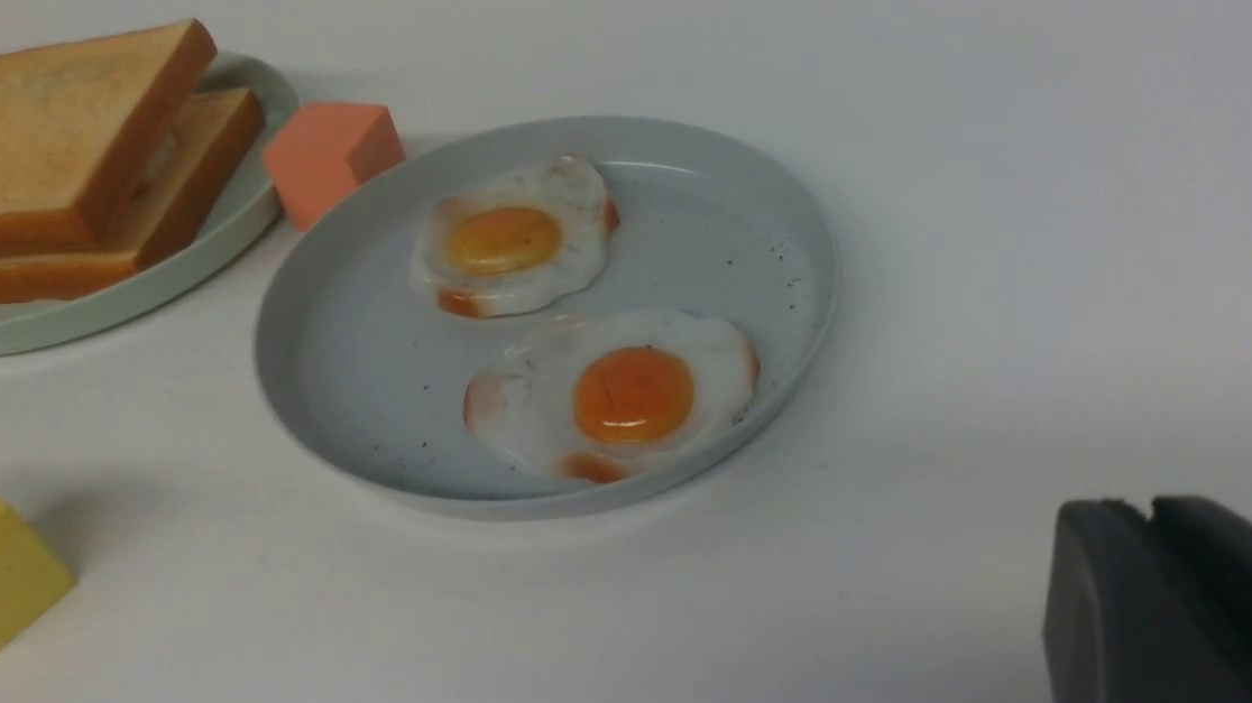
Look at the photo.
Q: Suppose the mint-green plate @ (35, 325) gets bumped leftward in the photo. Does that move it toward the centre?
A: no
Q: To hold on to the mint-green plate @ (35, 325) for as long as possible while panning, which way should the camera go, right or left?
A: left
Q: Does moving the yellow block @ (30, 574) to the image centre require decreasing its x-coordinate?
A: no
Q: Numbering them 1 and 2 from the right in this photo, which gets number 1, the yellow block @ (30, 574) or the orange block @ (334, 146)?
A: the orange block
